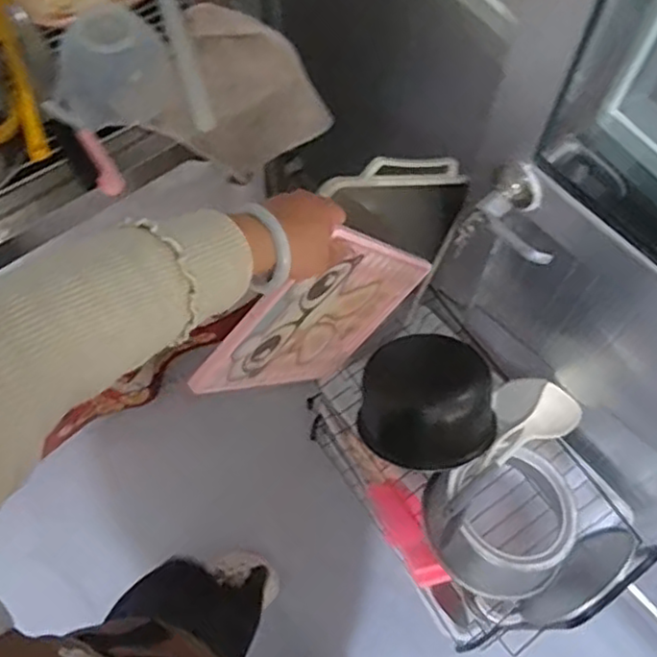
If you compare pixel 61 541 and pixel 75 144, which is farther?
pixel 61 541

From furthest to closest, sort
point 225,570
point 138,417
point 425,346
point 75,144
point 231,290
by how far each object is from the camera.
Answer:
point 138,417 > point 225,570 > point 425,346 > point 75,144 > point 231,290

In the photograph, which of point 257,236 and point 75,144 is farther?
point 75,144

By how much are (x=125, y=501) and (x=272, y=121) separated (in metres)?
0.87

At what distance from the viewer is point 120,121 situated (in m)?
0.90

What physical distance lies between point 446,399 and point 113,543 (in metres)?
0.85

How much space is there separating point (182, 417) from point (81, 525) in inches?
11.59

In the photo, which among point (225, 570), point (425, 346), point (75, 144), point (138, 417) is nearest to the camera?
point (75, 144)

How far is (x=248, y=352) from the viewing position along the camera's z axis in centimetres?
70.6

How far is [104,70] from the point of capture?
2.845ft

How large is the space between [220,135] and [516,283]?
1.485 feet

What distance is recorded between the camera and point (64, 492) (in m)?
1.41

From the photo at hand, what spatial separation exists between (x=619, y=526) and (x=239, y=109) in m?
0.77

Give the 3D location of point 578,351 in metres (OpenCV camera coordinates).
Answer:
(0.347, 0.031, 0.943)

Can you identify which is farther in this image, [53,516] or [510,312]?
[53,516]

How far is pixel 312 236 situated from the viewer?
22.89 inches

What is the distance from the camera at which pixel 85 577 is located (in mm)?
1365

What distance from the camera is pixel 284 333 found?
0.74 meters

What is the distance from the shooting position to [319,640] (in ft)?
4.15

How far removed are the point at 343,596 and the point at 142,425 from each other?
0.55 metres

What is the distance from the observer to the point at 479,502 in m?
0.98

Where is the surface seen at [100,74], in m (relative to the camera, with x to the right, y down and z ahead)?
(-0.292, -0.325, 0.872)

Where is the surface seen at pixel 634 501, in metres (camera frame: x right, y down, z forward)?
(0.469, 0.266, 1.044)
